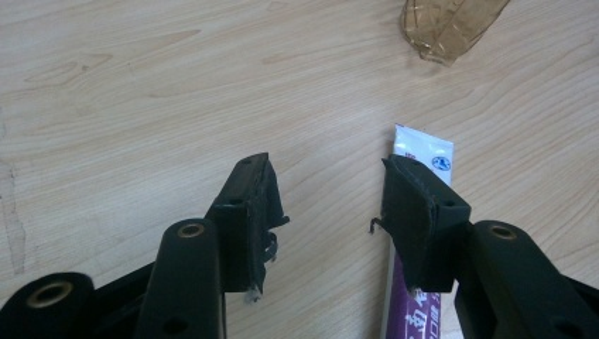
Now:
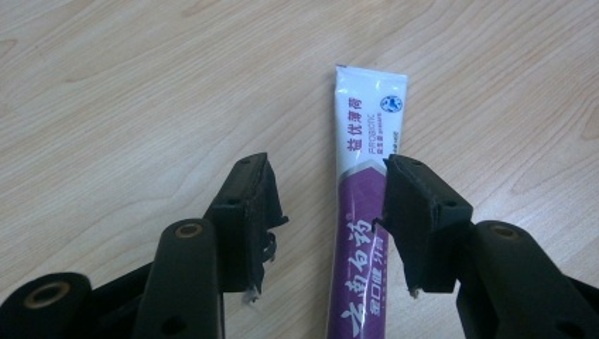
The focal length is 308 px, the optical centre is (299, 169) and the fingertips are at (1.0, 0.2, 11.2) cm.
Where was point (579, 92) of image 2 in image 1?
[594, 181]
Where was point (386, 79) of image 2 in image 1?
[436, 143]
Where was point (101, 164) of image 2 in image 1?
[167, 173]
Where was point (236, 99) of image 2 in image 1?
[303, 137]
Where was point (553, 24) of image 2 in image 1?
[568, 124]
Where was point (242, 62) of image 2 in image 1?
[310, 108]
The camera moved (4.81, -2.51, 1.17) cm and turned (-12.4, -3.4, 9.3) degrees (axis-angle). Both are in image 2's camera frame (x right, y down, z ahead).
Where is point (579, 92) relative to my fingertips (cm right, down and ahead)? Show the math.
In image 1: (594, 181)
Lens distortion: small
Without the rotation = (594, 181) rotated by (12.4, 3.4, -9.3) degrees = (634, 58)
Shift in x = 634 - 579 = 55 px
Pixels from centre = 634 - 299 = 335 px
Depth = (focal length * move right - pixels from centre * move ahead) / shift = (308 * 4.81 - 335 * 1.17) / 55 = (1481.48 - 391.95) / 55 = 1089.53 / 55 = 19.8 cm
Right of the camera ~ 18.2 cm
Down from the camera ~ -5.0 cm
Offset = (right, down, depth) - fingertips = (18.2, -5.0, 19.8) - (1.0, 0.2, 11.2) = (17.2, -5.2, 8.6) cm
Would the fingertips close on that exact spot? no
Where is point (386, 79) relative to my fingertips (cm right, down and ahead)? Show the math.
In image 1: (436, 143)
Lens distortion: small
Without the rotation = (436, 143) rotated by (12.4, 3.4, -9.3) degrees = (454, 46)
Shift in x = 454 - 386 = 68 px
Pixels from centre = 454 - 299 = 155 px
Depth = (focal length * move right - pixels from centre * move ahead) / shift = (308 * 4.81 - 155 * 1.17) / 68 = (1481.48 - 181.35) / 68 = 1300.13 / 68 = 19.1 cm
Right of the camera = (x - centre x) * depth / focal length = (386 - 299) * 19.1 / 308 = 5.4 cm
Down from the camera = (y - centre y) * depth / focal length = (79 - 169) * 19.1 / 308 = -5.6 cm
Offset = (right, down, depth) - fingertips = (5.4, -5.6, 19.1) - (1.0, 0.2, 11.2) = (4.4, -5.8, 7.9) cm
Would the fingertips close on that exact spot? no
